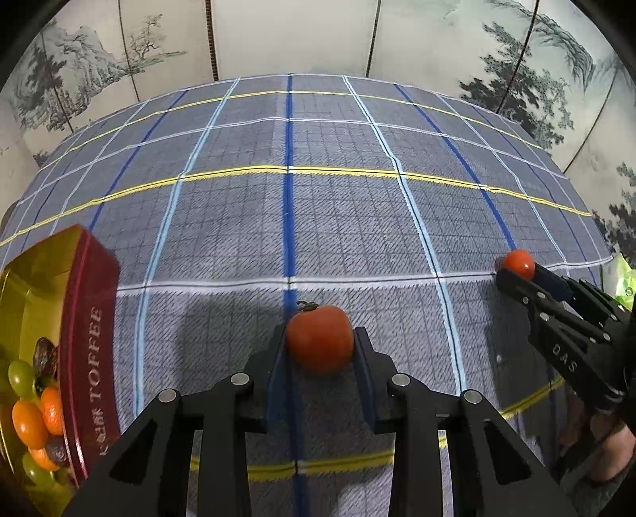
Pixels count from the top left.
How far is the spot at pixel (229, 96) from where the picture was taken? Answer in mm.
About 300 mm
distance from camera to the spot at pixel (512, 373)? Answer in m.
About 0.124 m
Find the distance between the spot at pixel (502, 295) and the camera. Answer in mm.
About 154 mm
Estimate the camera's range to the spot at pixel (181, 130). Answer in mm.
About 244 mm
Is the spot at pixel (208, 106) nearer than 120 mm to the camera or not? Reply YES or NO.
NO
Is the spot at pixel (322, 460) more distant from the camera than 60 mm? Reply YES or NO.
YES
